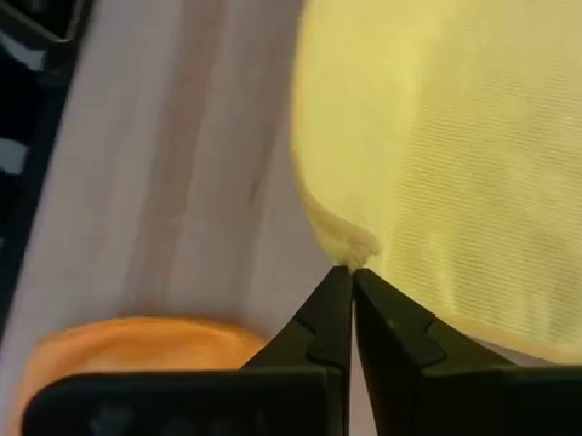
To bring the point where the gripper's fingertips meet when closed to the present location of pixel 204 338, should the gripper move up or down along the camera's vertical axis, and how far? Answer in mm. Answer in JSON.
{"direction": "down", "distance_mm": 35}

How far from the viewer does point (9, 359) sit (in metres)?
0.224

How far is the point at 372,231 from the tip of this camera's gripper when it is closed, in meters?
0.052

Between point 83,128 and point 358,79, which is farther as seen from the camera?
point 83,128

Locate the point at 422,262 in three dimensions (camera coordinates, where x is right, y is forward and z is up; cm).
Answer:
(5.4, 15.9, -1.8)

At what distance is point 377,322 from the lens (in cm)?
8.0

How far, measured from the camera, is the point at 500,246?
153 mm

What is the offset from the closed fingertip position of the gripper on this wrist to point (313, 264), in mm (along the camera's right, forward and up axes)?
(-9, 72, -3)

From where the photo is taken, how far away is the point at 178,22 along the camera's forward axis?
23.3 cm

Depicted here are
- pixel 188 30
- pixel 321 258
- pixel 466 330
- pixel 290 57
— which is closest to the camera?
pixel 466 330

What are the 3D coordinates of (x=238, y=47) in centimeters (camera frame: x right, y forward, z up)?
(-2.8, 21.7, 9.2)

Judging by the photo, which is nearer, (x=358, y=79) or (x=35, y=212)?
(x=358, y=79)

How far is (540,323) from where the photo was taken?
144 mm

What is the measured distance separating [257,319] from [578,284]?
0.441 feet

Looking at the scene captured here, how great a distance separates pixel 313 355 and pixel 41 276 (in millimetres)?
219

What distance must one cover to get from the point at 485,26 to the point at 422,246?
4.16 inches

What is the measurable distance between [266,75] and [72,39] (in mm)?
124

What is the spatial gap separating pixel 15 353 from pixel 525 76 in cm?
29.0

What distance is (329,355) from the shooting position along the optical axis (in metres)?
0.061

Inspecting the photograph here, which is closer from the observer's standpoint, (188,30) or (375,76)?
(375,76)

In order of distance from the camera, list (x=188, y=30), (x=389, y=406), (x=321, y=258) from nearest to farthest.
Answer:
(x=389, y=406), (x=321, y=258), (x=188, y=30)

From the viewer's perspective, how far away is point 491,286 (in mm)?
151

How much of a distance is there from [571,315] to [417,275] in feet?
0.194

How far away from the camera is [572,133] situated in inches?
6.04

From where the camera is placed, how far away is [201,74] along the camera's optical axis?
0.724ft

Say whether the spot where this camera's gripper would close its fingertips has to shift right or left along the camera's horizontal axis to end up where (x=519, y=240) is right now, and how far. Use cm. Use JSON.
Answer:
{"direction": "right", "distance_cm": 7.3}

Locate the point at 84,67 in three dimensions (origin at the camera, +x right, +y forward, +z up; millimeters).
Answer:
(-125, 249, 92)
